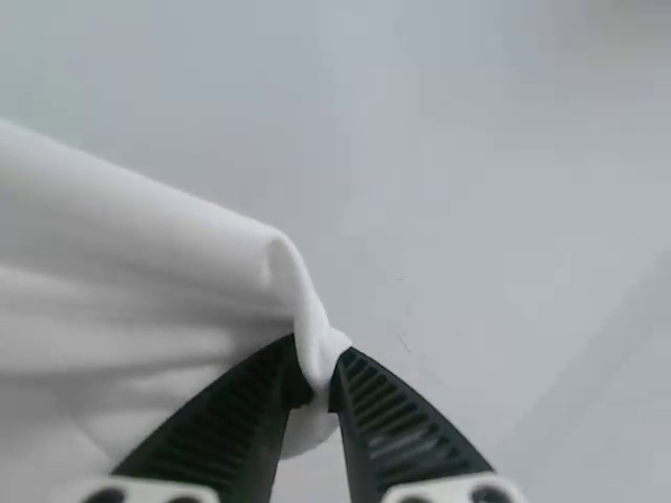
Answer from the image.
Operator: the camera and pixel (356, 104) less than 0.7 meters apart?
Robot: Yes
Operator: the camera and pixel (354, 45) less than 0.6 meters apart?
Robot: Yes
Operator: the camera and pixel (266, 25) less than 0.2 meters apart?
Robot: No
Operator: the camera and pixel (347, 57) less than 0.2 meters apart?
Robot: No
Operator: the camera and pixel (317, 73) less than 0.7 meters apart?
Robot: Yes
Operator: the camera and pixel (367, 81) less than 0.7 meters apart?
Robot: Yes
